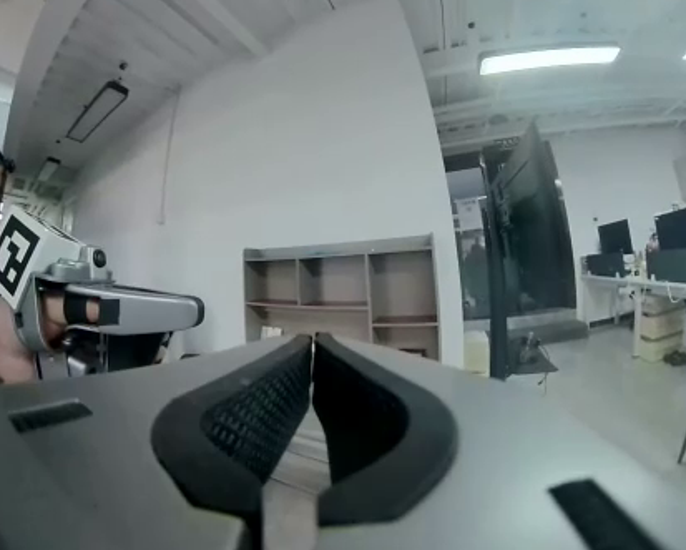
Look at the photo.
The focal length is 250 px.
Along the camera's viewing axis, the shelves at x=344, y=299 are 1.2 m out.
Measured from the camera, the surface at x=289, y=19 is 1.2 m away.
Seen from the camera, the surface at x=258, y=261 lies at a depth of 1.3 m.
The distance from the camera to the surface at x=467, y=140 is 3.0 m.
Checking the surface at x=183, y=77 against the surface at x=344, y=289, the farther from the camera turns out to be the surface at x=183, y=77.
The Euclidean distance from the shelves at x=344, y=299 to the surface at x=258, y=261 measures 0.5 m.
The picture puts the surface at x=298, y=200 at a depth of 1.2 m.
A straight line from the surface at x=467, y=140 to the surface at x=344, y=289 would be 3.1 m long.
